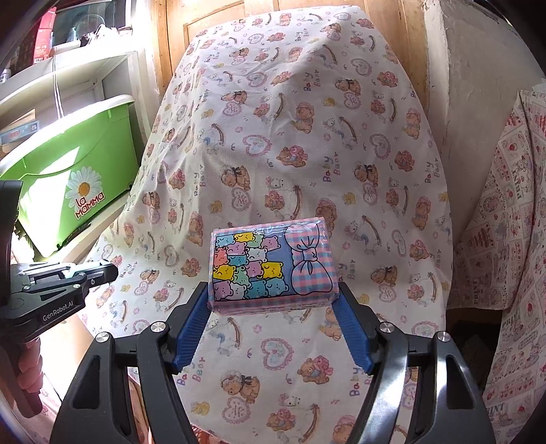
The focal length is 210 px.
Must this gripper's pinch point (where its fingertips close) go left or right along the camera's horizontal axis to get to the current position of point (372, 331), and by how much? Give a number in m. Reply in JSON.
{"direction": "right", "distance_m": 0.037}

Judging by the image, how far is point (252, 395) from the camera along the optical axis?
149 mm

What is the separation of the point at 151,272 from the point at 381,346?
0.321m

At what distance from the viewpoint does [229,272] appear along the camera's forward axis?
0.112 meters

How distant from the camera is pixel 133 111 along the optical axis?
1.566ft

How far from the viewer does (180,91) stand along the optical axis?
1.080 ft

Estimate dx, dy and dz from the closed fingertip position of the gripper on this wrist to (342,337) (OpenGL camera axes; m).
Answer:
(0.072, -0.076, -0.060)

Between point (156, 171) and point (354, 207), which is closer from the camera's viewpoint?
point (354, 207)

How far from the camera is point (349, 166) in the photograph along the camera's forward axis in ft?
0.773

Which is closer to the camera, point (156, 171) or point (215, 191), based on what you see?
point (215, 191)

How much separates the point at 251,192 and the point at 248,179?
0.63 inches

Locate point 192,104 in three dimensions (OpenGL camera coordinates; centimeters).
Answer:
(-13.5, 21.2, -28.8)

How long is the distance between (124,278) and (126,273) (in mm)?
13

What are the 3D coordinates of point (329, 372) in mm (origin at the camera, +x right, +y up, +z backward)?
(54, -135, -161)

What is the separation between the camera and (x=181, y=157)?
0.268 metres

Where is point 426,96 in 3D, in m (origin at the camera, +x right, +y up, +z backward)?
(0.313, 0.272, -0.272)

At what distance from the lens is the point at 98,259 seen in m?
0.304

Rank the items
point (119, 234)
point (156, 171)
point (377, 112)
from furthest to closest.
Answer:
point (119, 234)
point (156, 171)
point (377, 112)

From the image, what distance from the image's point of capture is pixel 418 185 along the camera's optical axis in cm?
24.5

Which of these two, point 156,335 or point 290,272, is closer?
point 156,335

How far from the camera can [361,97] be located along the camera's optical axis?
0.229m

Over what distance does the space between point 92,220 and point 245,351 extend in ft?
1.701

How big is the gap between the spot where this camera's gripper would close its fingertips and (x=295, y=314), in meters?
0.109

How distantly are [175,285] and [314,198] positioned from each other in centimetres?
21.4

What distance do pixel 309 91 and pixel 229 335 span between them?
315 millimetres

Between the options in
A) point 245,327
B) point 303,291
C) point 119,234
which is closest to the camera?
point 303,291

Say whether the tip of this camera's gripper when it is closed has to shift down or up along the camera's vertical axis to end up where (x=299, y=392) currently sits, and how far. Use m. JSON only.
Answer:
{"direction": "down", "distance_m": 0.111}
